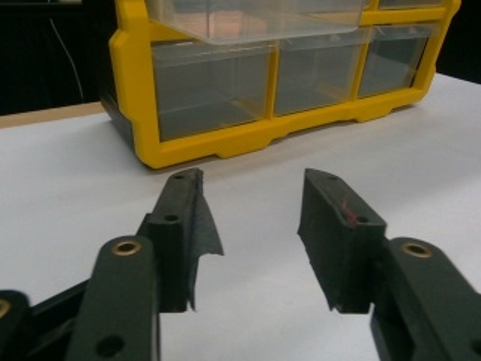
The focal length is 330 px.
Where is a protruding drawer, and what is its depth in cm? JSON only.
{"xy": [263, 20], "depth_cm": 18.3}
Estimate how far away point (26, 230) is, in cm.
22.2
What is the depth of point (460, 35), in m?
1.245
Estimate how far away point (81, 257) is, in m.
0.202
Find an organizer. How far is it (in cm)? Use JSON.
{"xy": [145, 143], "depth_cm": 26.5}
